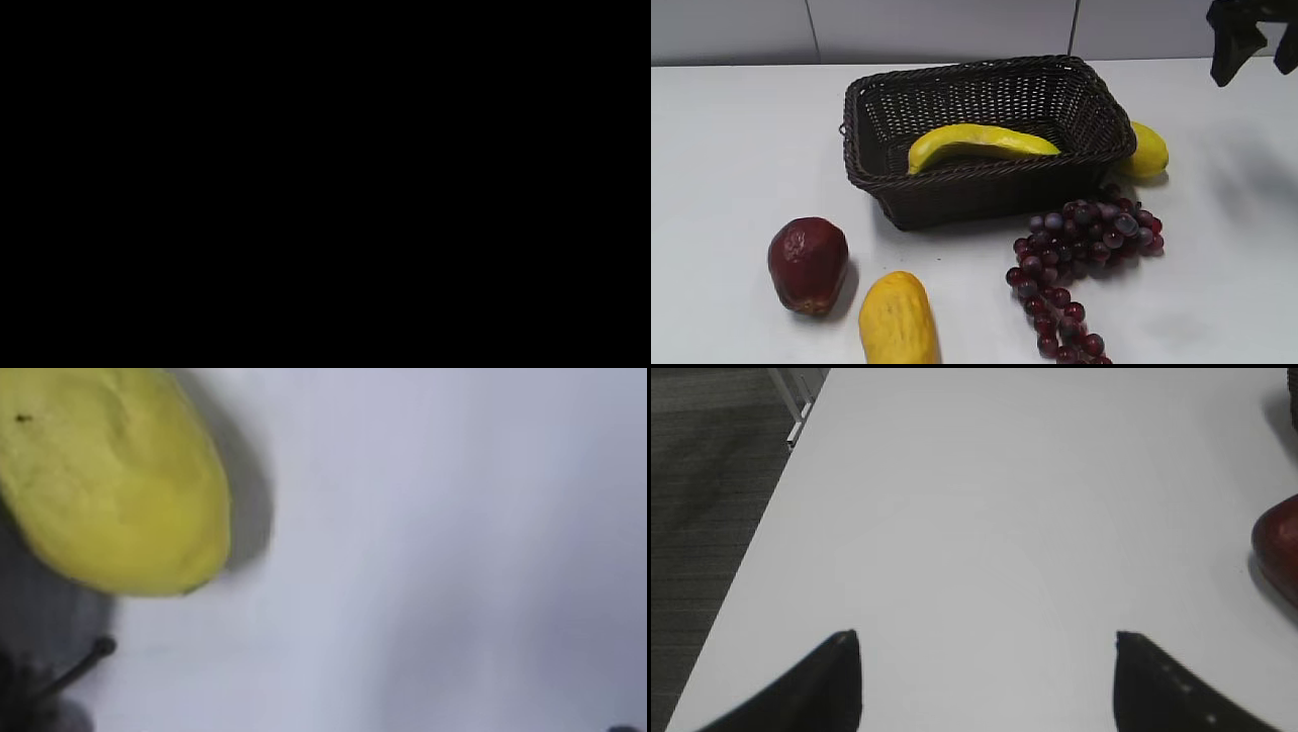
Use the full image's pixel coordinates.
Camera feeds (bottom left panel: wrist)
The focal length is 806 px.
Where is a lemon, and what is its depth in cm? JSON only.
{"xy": [104, 452], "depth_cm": 19.5}
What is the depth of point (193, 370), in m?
0.245
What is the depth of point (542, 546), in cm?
26.6
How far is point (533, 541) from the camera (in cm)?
26.5
